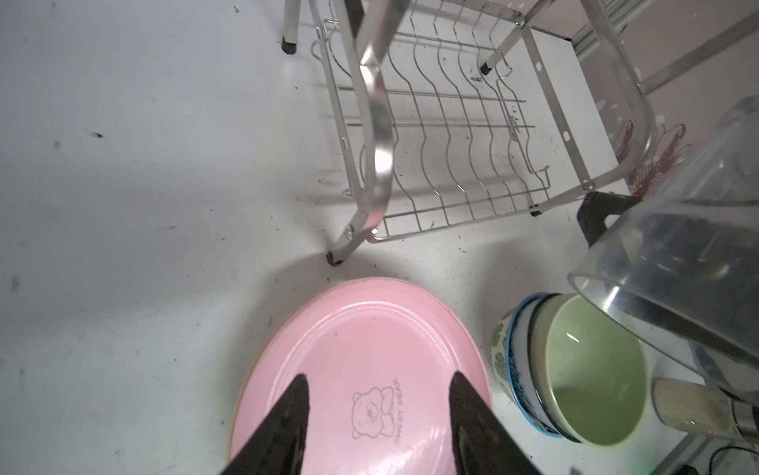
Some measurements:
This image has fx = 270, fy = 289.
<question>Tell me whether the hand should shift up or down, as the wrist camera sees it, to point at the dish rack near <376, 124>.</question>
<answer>up</answer>
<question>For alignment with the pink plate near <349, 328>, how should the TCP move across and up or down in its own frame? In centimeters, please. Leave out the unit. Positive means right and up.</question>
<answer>[-2.2, -7.8]</answer>
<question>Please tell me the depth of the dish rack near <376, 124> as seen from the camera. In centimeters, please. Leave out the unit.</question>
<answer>13.4</answer>
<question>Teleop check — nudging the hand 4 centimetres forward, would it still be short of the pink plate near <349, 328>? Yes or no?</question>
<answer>Yes.</answer>
